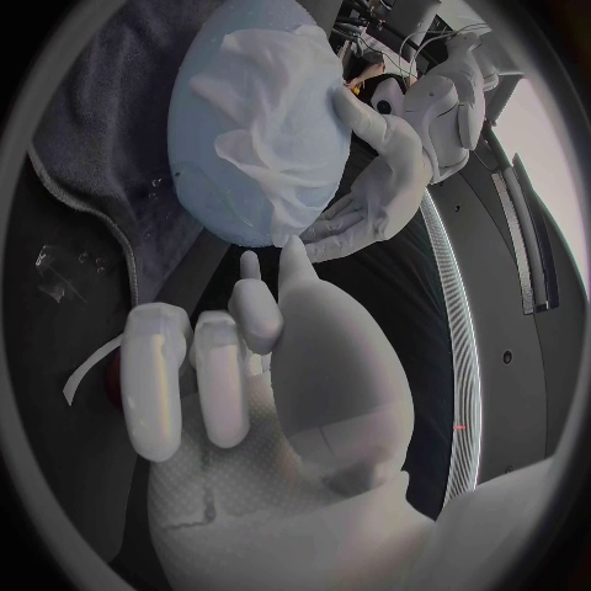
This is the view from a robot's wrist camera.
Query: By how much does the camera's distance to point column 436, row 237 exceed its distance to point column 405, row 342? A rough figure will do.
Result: About 55 cm.
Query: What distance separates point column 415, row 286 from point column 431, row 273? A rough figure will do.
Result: Somewhere around 41 cm.
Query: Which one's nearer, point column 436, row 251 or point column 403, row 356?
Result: The closer one is point column 403, row 356.
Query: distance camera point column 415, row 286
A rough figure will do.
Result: Around 113 cm.
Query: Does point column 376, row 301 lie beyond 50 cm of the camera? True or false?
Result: True
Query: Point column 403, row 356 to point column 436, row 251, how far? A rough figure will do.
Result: About 130 cm.
